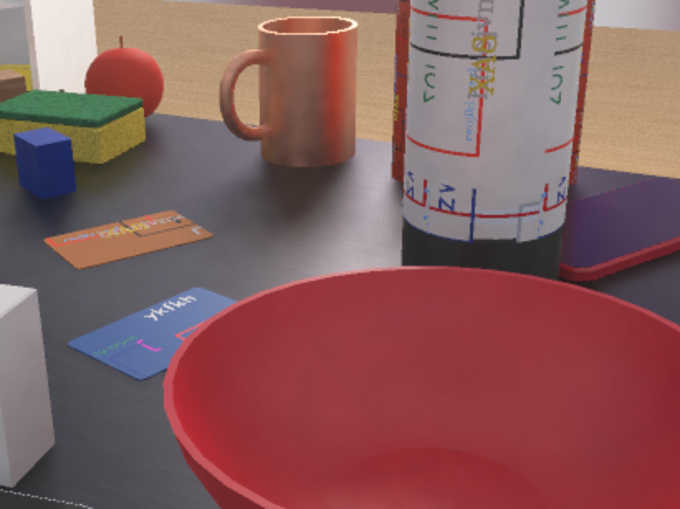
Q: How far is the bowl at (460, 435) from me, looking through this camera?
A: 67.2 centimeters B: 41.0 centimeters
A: B: 41.0 centimeters
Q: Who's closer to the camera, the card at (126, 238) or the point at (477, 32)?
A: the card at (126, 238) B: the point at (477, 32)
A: B: the point at (477, 32)
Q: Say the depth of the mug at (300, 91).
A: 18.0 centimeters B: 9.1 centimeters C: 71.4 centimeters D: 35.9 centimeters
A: C: 71.4 centimeters
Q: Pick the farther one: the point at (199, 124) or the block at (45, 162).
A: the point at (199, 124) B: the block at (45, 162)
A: A: the point at (199, 124)
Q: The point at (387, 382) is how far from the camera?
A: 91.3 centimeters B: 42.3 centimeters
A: B: 42.3 centimeters
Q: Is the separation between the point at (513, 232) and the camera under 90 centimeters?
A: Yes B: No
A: A: Yes
